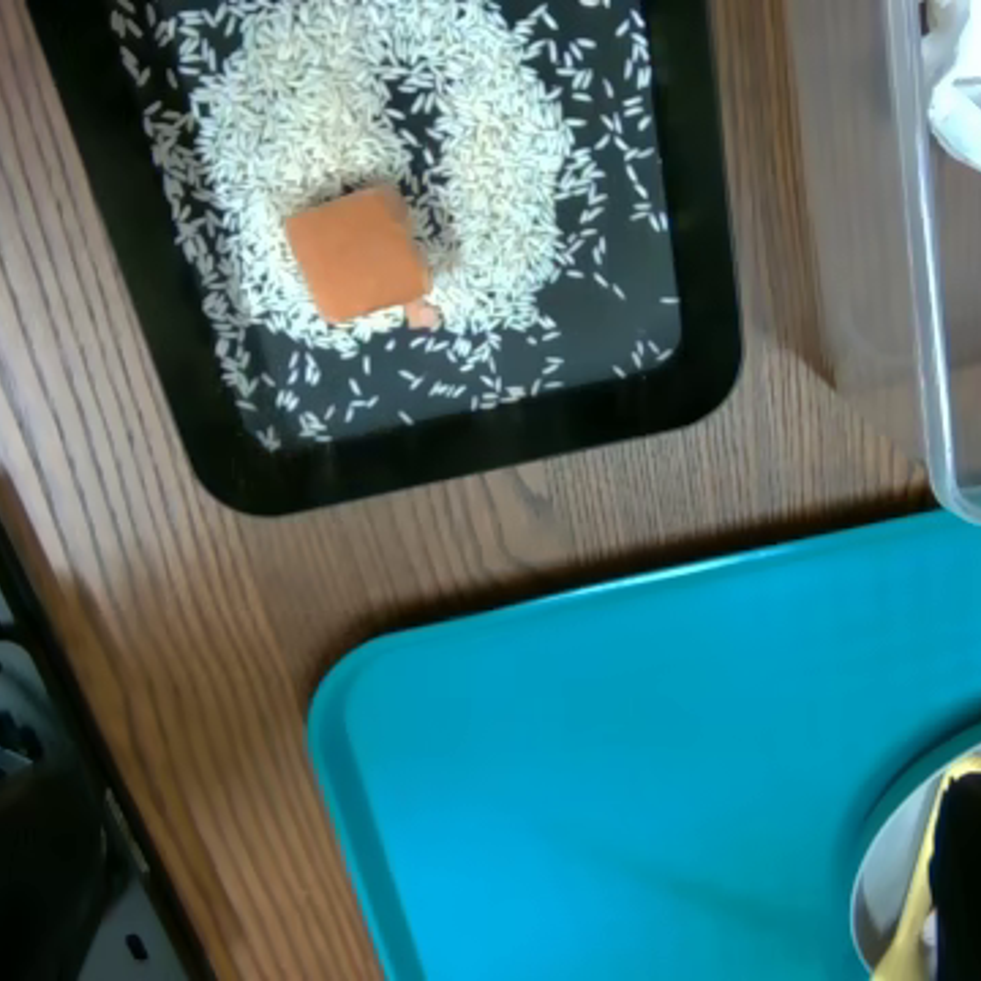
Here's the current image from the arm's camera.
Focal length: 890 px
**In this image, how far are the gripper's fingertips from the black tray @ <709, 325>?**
25.4cm

